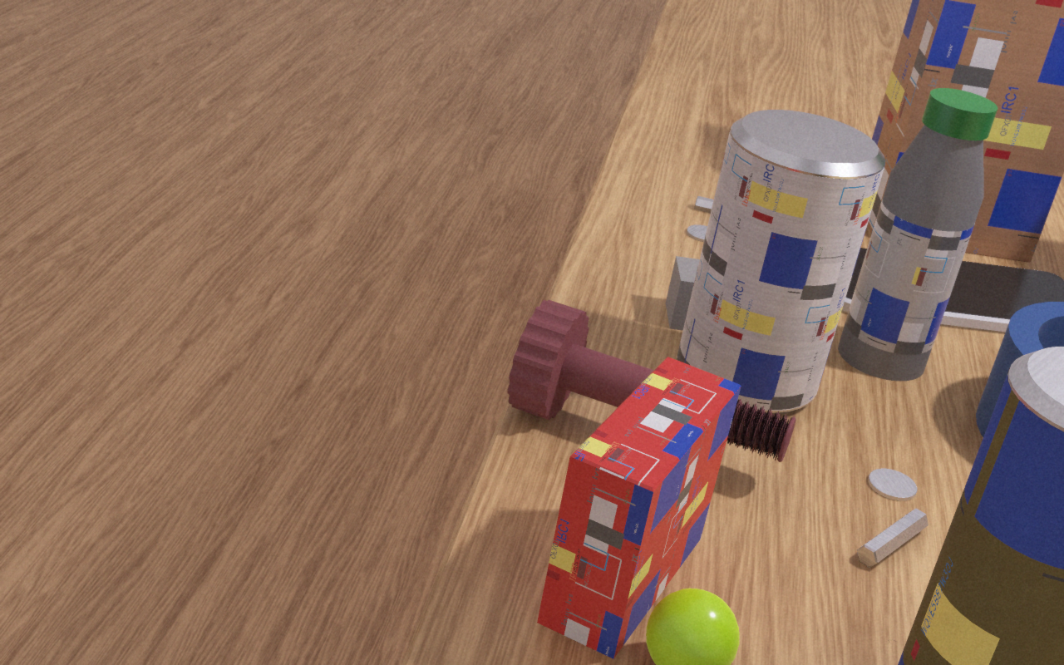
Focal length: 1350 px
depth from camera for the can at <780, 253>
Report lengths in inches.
22.1in.
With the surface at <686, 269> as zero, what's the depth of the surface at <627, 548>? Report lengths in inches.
-9.0in.
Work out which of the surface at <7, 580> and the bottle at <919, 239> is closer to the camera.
The bottle at <919, 239>.
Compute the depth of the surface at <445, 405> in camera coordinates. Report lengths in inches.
68.9in.
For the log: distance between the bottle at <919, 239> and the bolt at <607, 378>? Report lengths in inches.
6.6in.
